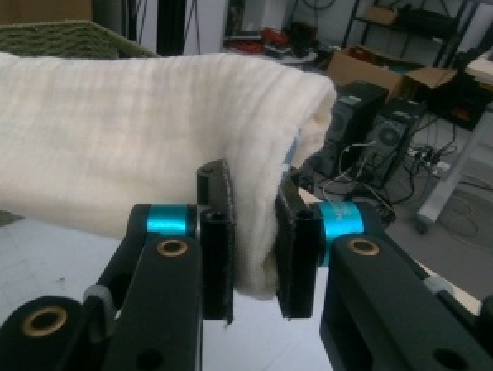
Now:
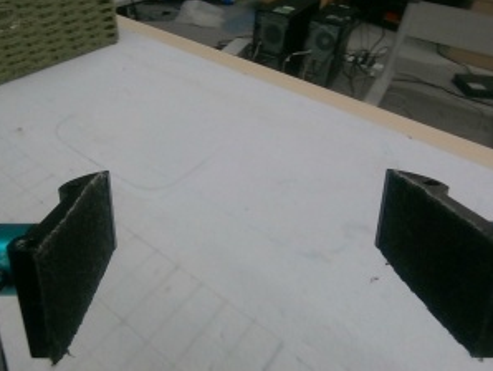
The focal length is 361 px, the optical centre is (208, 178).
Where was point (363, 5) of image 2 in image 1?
[431, 100]
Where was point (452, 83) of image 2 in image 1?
out of view
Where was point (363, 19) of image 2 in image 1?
[429, 110]
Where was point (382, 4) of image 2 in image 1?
[452, 99]
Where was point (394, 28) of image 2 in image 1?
[463, 125]
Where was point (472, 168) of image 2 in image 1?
out of view
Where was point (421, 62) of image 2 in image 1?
[491, 166]
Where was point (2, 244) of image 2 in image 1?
on the gripper
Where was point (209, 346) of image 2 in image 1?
out of view
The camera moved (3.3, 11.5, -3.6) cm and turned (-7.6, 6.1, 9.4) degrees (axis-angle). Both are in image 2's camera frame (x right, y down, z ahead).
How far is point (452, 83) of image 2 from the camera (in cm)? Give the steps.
In image 1: out of view, so can't triangulate
Depth by eye ≈ 190.8 cm
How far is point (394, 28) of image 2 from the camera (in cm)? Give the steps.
In image 1: (463, 125)
Lens distortion: small
With the camera's turn undone = (463, 125) rotated by (7.6, -6.1, -9.4) degrees = (402, 43)
Disparity in y = 43 - 28 = 15 px
Pixels from centre = 43 - 178 = -135 px
Depth = (focal length × move down - pixels from centre × move ahead) / disparity = (361 × 11.5 - (-135) × (-3.6)) / 15 = (4151.5 - 486) / 15 = 3665.5 / 15 = 244.4 cm
